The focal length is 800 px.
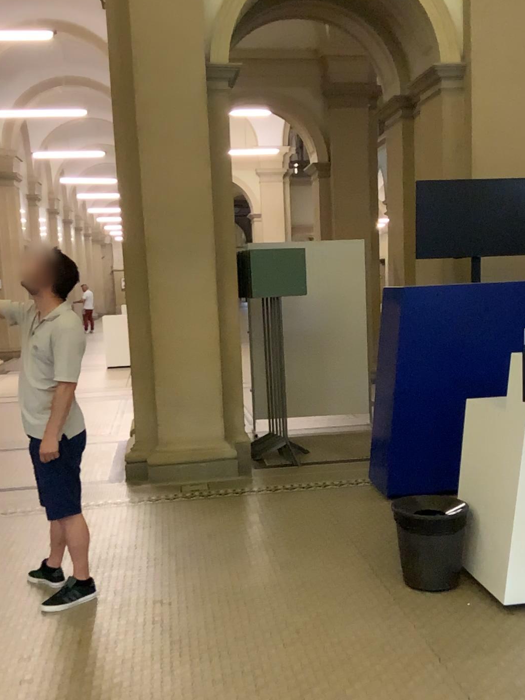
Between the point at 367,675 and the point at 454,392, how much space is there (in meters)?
1.57

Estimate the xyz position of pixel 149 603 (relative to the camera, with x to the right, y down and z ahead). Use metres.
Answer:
(-0.55, 1.22, 3.83)

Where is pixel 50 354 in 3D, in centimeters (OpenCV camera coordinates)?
(-99, 2, 381)

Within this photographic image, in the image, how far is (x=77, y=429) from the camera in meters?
3.91

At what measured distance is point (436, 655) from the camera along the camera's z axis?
10.3 ft

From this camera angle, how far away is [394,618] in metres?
3.51

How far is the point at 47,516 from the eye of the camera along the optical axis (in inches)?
153

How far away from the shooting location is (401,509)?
4.06 meters

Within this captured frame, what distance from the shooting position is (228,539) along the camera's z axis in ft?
15.6

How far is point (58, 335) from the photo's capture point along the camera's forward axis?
3.79m

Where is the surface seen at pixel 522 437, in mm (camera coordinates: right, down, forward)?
(1132, 380, 3422)

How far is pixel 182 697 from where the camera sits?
2.92 m

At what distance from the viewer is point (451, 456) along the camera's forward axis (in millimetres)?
4100
